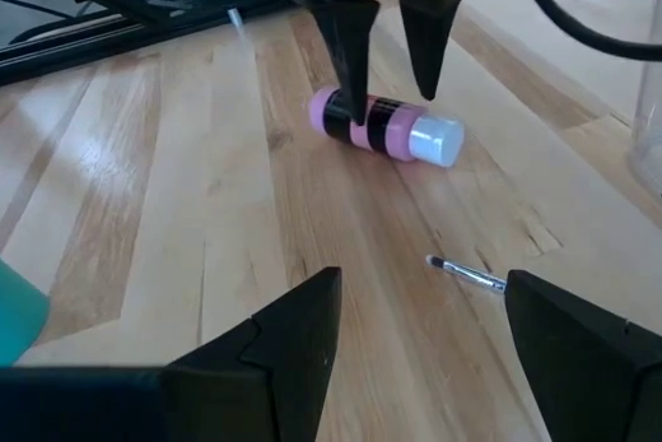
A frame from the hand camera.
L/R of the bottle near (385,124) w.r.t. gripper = Left
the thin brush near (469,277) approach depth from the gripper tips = 2.8 inches
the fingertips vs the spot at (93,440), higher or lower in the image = Higher
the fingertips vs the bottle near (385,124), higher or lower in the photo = Lower
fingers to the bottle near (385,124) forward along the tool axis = 5.7 inches
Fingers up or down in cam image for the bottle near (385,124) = Up
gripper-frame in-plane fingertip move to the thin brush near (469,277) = 1.1 inches right, 1.5 inches down
